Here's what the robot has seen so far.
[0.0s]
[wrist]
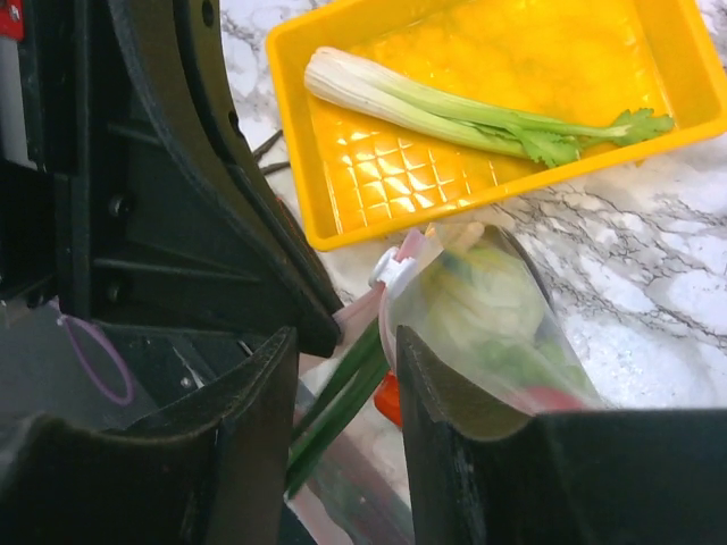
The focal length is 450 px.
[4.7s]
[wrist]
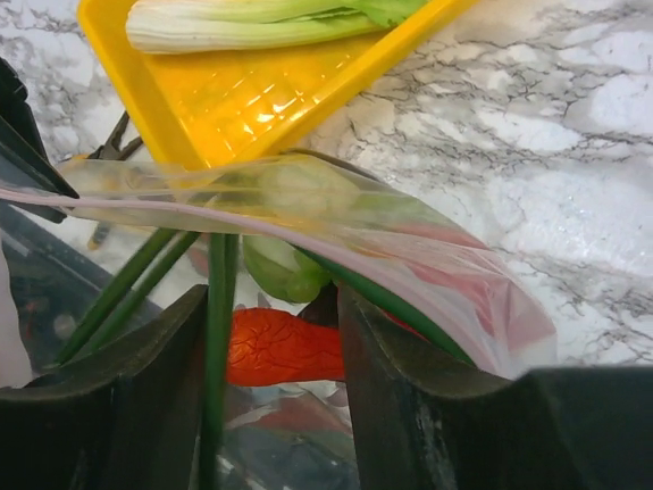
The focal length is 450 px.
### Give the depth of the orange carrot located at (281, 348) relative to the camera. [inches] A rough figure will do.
Roughly 9 inches from the viewpoint.

